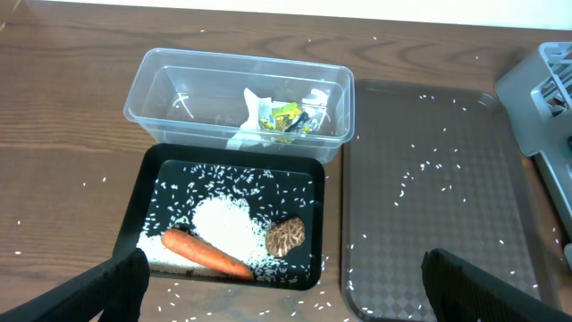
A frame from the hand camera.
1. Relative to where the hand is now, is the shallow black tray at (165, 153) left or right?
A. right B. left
B
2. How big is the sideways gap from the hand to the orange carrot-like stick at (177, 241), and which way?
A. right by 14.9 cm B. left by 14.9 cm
B
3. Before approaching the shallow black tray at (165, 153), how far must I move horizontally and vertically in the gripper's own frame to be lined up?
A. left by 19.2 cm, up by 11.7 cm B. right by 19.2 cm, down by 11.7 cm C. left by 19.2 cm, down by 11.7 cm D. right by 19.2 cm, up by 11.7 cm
C
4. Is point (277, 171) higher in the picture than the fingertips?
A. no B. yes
B
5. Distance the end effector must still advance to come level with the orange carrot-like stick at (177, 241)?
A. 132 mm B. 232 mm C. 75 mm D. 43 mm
B
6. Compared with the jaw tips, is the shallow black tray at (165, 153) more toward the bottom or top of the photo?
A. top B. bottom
A
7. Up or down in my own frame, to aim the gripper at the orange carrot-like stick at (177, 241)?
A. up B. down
B
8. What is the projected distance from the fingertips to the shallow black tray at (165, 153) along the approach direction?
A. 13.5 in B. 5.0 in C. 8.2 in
A
